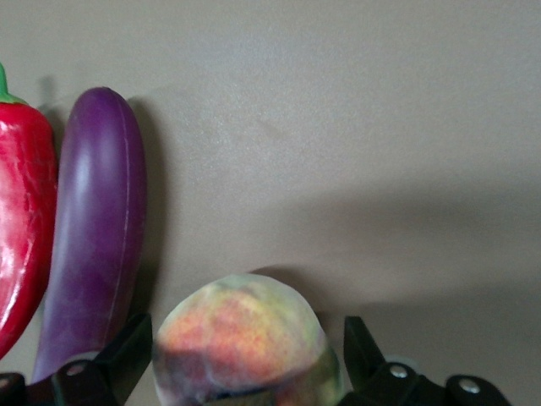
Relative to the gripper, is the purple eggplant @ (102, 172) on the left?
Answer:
yes
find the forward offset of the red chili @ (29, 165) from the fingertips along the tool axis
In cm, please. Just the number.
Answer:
1.7
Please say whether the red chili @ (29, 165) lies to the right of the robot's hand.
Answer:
no
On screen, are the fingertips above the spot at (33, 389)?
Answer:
yes
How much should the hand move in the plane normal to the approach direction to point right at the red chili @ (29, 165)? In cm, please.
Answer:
left 11.7 and up 7.9
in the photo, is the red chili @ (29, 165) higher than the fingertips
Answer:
yes
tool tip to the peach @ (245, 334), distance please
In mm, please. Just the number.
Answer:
50
